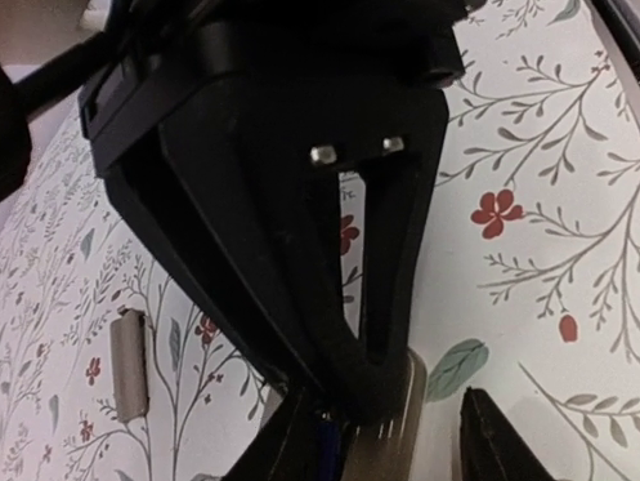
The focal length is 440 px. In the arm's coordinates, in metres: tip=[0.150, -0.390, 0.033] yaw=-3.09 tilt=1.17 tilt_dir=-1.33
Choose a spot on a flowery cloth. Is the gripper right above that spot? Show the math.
Flowery cloth: at (551, 303)
Where the gripper would land: (388, 407)
Offset right in the image ≈ 0.040 m
Offset up in the image ≈ 0.031 m
Image right, in the arm's axes = (cos(yaw), sin(yaw)) = (cos(-3.09), sin(-3.09)) = (-0.999, -0.052)
Image up, in the arm's axes = (-sin(yaw), cos(yaw)) = (0.052, -0.999)
Move = offset right × image right + offset up × image up = 0.040 × (-0.999, -0.052) + 0.031 × (0.052, -0.999) = (-0.038, -0.033) m
Target = tip + move = (0.150, -0.390) + (-0.038, -0.033) = (0.112, -0.423) m
Length of the move = √((-0.038)² + (-0.033)²) = 0.050 m
Lined up (within 0.02 m)? 0.050 ≥ 0.02, so no
